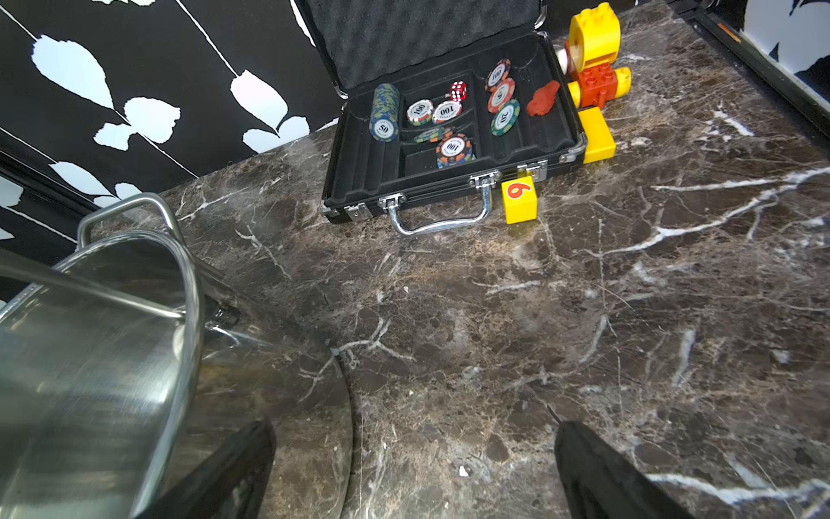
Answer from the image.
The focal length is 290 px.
### Along the approach direction, how far must the gripper still advance to reach the yellow numbered block located at (601,148)? (Unit: mm) Leave out the unit.
226

### How far must I push the gripper forward so the fingertips line up with the yellow cube located at (520,199)? (Unit: mm) Leave out the unit.
199

### Camera view: the yellow cube located at (520,199) left or right of the gripper?
right

